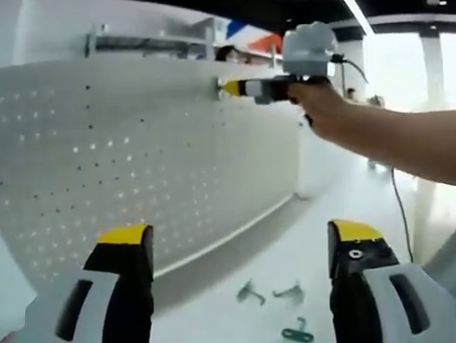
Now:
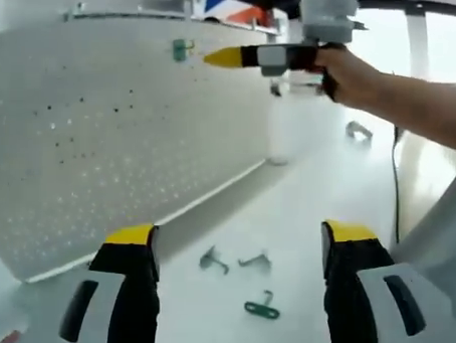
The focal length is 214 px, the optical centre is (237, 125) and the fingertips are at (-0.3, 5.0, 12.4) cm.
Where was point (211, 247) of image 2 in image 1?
[248, 281]
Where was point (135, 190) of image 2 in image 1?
[159, 218]
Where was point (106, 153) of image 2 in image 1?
[131, 179]
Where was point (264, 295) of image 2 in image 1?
[298, 322]
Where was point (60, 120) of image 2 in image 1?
[84, 144]
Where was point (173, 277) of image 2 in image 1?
[212, 306]
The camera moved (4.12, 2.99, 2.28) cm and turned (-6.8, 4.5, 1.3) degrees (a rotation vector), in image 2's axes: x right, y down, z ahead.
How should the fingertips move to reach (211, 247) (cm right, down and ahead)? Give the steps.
In image 1: (248, 281)
Lens distortion: too large to triangulate
Depth ≈ 30.0 cm
Right of the camera ≈ -4.2 cm
Down from the camera ≈ 19.5 cm
Offset = (right, down, depth) − fingertips = (-4.2, 19.5, 30.0) − (-0.3, 5.0, 12.4) = (-3.9, 14.5, 17.6) cm
Would the fingertips close on that exact spot? no
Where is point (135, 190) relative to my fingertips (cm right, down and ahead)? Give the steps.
In image 1: (159, 218)
Lens distortion: too large to triangulate
Depth ≈ 31.8 cm
Right of the camera ≈ -17.2 cm
Down from the camera ≈ 10.9 cm
Offset = (right, down, depth) − fingertips = (-17.2, 10.9, 31.8) − (-0.3, 5.0, 12.4) = (-16.9, 5.9, 19.4) cm
Would the fingertips close on that exact spot? no
